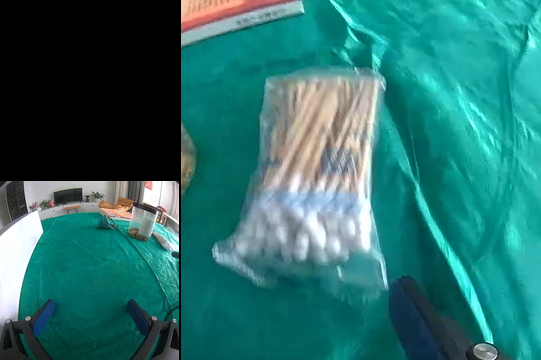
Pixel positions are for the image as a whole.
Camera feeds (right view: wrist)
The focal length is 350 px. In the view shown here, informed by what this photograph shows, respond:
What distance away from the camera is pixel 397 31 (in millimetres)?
272

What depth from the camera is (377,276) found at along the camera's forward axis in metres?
0.144

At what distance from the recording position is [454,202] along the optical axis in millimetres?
171

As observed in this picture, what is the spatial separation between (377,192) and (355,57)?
0.121 meters

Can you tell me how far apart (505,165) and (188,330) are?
0.600 feet

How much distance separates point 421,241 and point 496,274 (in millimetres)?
39

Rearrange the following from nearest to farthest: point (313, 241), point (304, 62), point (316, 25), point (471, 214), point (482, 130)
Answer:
point (313, 241) → point (471, 214) → point (482, 130) → point (304, 62) → point (316, 25)

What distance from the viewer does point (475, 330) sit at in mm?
133

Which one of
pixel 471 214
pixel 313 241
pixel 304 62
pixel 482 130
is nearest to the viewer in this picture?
pixel 313 241

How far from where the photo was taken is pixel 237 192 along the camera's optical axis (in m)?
0.182

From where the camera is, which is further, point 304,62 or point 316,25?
point 316,25

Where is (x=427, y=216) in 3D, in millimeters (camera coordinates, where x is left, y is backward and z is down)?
(-32, -167, 17)

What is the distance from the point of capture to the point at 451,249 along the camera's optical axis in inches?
6.16

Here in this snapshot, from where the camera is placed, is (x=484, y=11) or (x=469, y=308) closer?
(x=469, y=308)

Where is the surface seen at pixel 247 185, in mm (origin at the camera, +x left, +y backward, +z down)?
(62, -184, 3)

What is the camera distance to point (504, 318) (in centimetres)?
13.5

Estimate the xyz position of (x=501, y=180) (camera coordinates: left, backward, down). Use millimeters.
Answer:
(-77, -179, 0)

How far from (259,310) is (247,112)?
13.3 centimetres

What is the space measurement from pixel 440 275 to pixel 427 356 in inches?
2.68

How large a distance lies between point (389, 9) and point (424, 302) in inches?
10.92

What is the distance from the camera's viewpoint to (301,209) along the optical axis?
0.141 m

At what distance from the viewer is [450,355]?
7.5cm

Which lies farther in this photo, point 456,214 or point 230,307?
point 456,214
